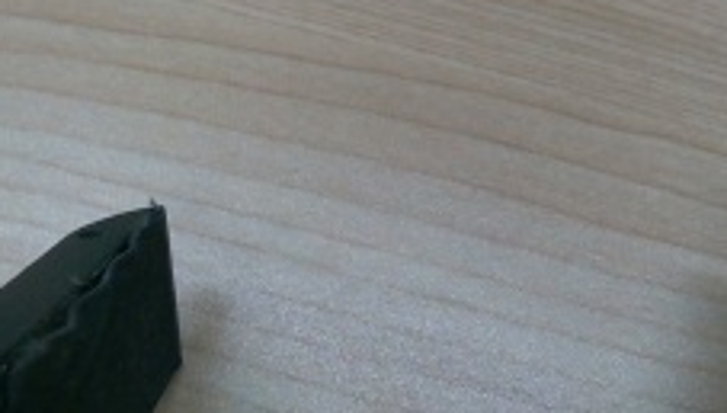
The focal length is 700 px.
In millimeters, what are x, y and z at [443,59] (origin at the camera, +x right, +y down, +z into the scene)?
(14, -26, 123)

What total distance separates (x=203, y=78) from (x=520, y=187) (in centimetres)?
5.8

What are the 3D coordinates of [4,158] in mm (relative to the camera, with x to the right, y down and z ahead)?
(-59, -8, 118)

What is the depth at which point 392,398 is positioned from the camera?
9.8 centimetres

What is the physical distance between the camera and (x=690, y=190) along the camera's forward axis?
0.360ft

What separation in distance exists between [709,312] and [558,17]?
5.9cm

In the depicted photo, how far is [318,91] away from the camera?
0.398 ft

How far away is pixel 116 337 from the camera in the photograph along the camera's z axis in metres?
0.073

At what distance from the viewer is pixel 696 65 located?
0.395ft

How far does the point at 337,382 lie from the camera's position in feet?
0.325

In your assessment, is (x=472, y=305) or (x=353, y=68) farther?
(x=353, y=68)

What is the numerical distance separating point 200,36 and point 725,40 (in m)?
0.096

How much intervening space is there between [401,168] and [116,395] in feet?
0.188

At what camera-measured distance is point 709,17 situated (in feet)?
0.410

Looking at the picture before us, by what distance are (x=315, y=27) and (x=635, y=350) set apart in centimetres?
7.8

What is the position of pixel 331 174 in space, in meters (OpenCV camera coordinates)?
(-0.005, -0.005, 0.114)

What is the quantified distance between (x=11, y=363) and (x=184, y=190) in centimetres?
5.7

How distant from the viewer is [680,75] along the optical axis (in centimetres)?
12.0

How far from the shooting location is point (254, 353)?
0.102 m
